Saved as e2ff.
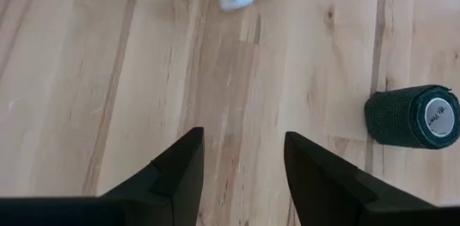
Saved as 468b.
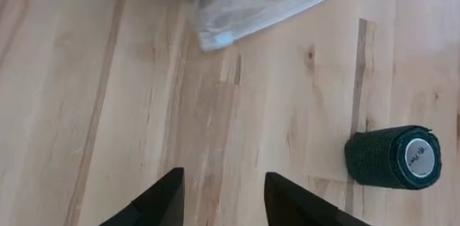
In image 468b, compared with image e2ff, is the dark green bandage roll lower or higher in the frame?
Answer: Lower.
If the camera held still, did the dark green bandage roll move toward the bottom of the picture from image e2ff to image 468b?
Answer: Yes.
